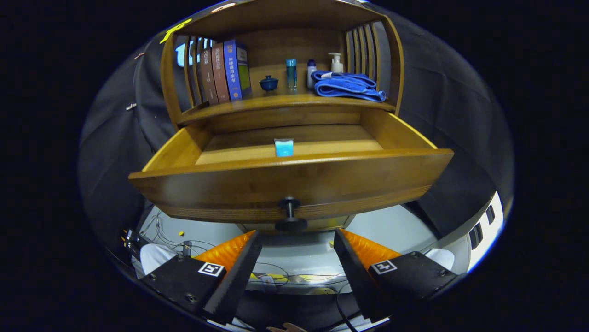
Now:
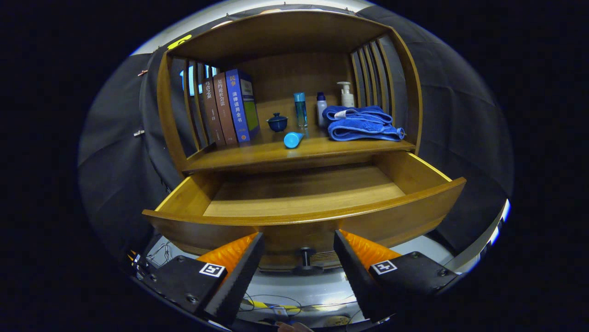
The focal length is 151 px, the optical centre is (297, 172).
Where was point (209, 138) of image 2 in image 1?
[203, 97]
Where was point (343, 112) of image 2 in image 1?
[329, 74]
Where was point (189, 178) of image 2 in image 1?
[183, 129]
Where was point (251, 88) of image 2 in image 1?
[246, 55]
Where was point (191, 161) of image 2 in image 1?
[185, 115]
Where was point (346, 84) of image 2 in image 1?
[337, 54]
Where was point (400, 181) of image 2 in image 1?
[383, 140]
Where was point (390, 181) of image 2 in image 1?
[373, 139]
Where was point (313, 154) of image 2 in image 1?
[298, 102]
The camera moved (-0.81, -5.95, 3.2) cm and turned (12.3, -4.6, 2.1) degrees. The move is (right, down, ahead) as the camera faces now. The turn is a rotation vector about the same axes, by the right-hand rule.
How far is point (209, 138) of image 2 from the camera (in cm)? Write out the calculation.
In image 1: (203, 97)
Lens distortion: too large to triangulate
Depth by eye ≈ 39.5 cm
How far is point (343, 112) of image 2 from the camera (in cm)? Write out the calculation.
In image 1: (329, 74)
Lens distortion: too large to triangulate
Depth by eye ≈ 29.5 cm
